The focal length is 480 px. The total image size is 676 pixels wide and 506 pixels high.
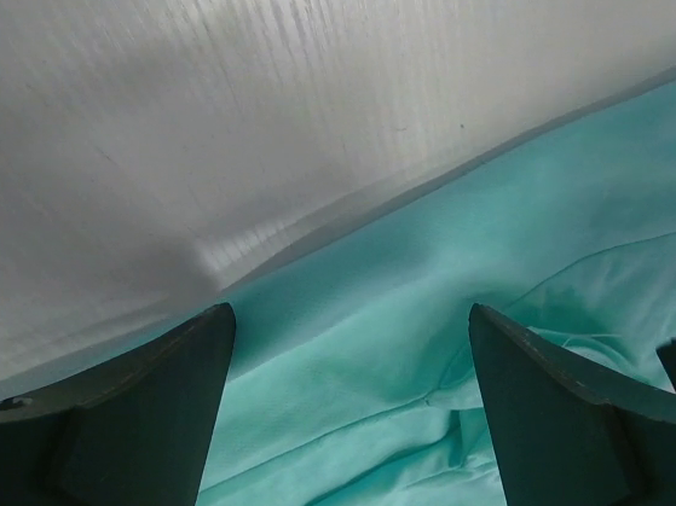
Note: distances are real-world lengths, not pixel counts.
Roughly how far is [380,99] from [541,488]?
0.10 meters

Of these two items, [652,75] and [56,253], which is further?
[652,75]

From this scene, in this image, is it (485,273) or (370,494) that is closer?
(485,273)

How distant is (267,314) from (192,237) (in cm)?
3.5

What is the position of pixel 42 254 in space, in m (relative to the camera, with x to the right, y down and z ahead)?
(-0.074, 0.000, 0.121)

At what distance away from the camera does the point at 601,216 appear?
0.20 metres

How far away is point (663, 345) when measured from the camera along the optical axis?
8.02 inches

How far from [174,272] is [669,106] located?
192mm

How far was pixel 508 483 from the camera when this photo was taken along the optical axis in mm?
113

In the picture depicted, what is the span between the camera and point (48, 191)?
11.3 cm

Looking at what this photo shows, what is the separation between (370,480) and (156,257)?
16.9 cm

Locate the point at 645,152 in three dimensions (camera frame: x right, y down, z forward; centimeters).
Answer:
(12.3, -4.0, 18.9)

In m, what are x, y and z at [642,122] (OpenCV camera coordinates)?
(0.118, -0.050, 0.182)

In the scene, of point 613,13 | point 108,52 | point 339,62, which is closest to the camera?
point 108,52

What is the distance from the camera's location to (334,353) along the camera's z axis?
0.18 meters

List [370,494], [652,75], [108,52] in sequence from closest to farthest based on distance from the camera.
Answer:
[108,52], [652,75], [370,494]

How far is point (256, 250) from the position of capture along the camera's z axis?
0.479 feet

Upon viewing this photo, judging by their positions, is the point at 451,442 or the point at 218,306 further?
the point at 451,442

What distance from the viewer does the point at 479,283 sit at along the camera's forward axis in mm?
189

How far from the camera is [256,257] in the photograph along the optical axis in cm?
14.7

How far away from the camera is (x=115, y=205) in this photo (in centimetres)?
12.1

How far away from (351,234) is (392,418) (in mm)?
100

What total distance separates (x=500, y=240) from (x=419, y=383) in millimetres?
68
